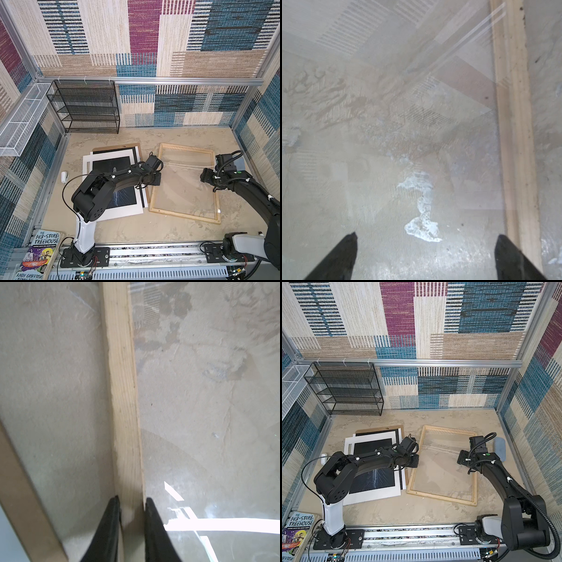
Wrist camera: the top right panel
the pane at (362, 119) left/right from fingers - 5.8 centimeters left
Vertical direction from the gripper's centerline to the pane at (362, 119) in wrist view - Up
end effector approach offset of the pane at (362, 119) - 11.1 centimeters
